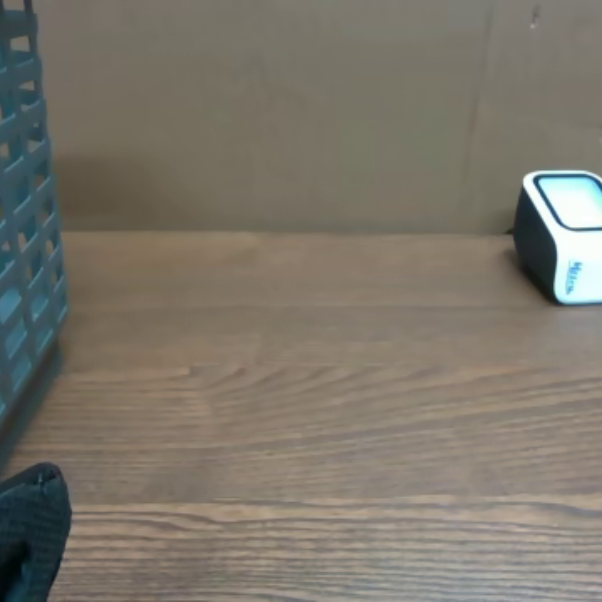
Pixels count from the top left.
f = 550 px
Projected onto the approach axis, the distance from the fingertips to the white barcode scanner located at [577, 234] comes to 37.9 centimeters.
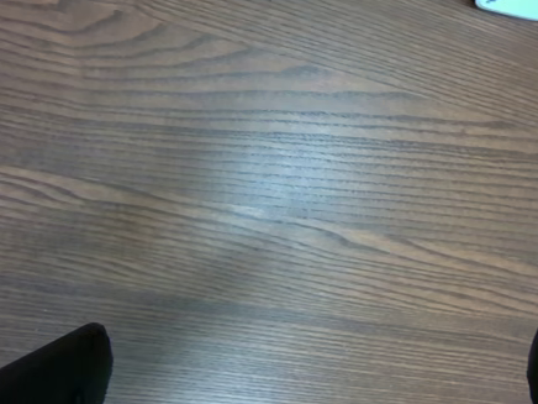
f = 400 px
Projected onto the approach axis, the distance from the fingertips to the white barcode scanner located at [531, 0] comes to 29.9 centimeters.
